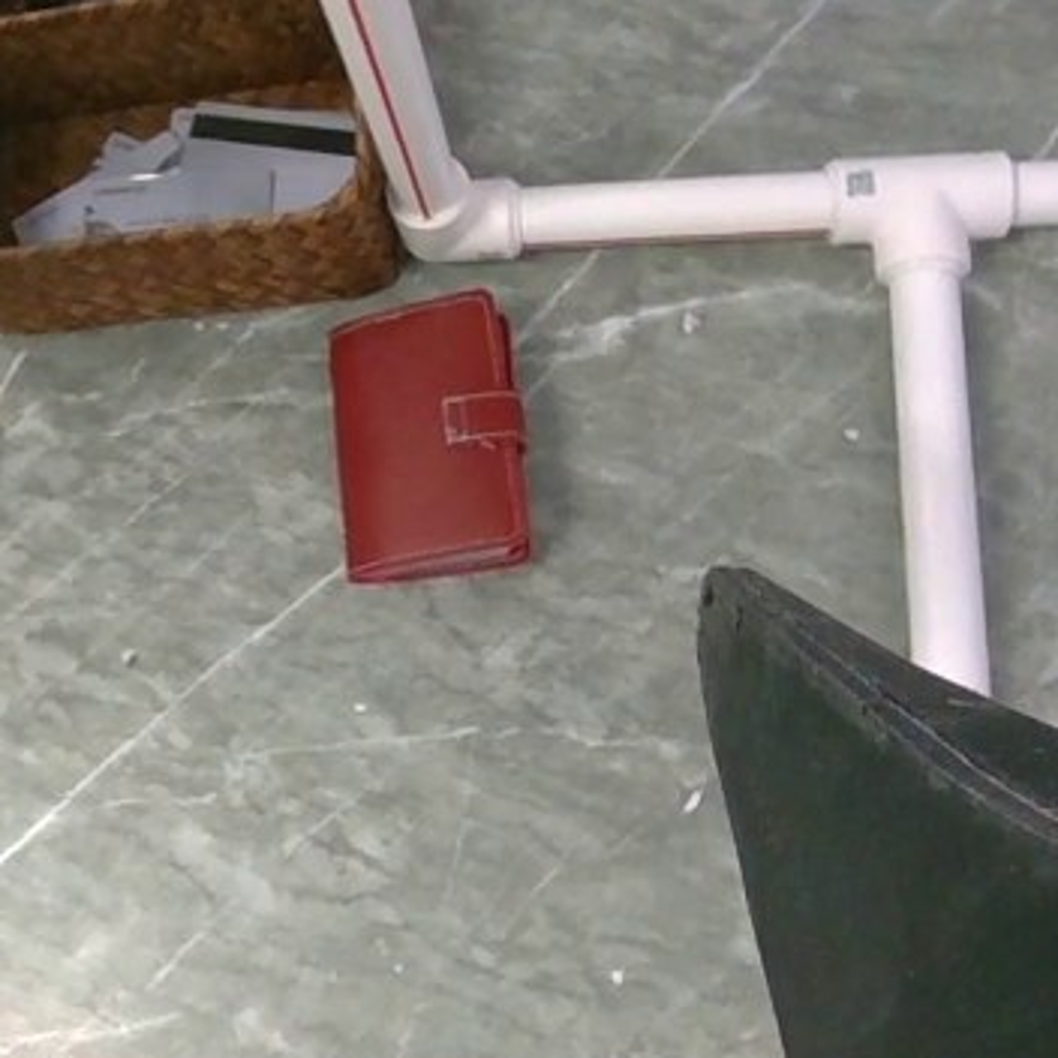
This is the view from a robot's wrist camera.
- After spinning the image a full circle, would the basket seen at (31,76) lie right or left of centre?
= left
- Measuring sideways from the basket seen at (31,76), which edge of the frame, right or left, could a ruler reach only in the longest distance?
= right
